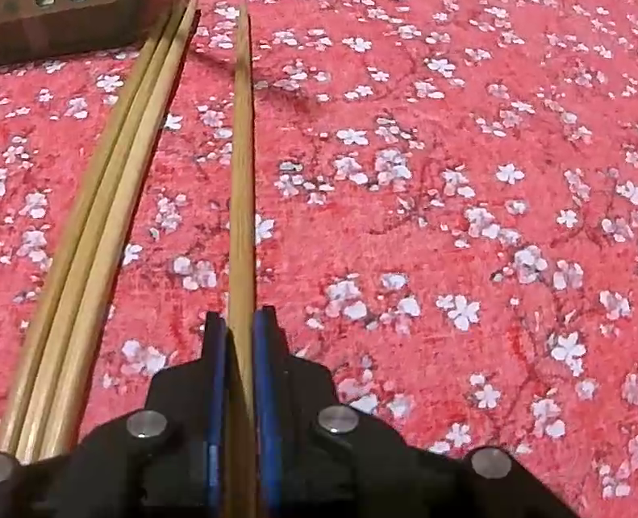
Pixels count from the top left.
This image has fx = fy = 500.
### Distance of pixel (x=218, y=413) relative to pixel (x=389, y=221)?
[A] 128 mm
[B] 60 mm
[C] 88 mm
C

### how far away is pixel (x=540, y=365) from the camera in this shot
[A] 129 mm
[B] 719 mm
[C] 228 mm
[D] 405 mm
A

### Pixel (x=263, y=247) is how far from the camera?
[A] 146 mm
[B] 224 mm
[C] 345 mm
A

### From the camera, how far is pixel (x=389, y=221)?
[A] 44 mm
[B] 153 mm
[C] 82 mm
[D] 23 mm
B

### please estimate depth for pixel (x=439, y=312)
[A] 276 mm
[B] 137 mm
B

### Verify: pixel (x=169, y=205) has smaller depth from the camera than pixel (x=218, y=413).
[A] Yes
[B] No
B

